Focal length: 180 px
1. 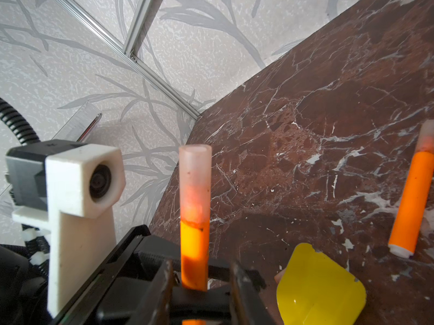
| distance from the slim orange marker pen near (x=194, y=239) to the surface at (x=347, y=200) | 0.222 meters. |
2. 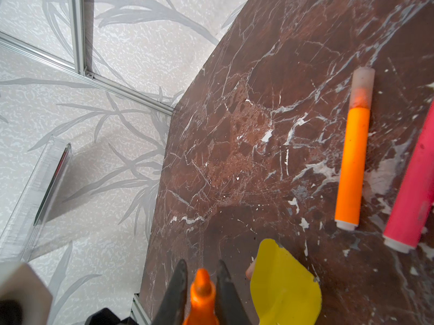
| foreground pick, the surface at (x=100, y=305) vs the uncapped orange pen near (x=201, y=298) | The uncapped orange pen near (x=201, y=298). |
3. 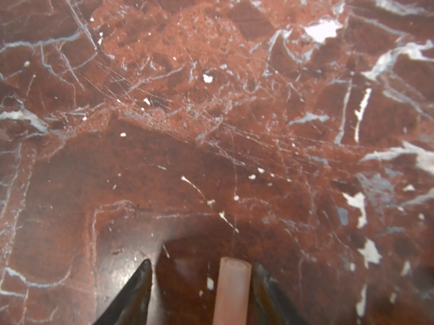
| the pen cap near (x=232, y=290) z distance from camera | 0.094 meters. |
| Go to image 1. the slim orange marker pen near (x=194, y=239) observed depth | 0.094 meters. |
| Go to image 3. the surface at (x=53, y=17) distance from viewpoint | 0.132 meters. |
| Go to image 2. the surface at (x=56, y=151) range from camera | 0.515 meters. |
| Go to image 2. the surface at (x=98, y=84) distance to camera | 0.719 meters. |
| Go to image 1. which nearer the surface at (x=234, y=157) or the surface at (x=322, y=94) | The surface at (x=322, y=94). |
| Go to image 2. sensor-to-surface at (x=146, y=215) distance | 0.718 meters. |
